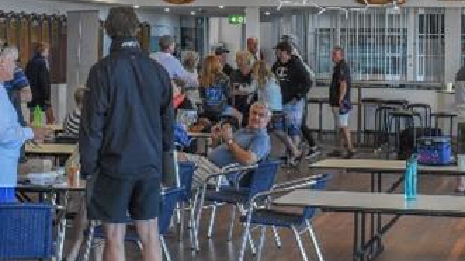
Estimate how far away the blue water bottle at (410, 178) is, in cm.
617.6
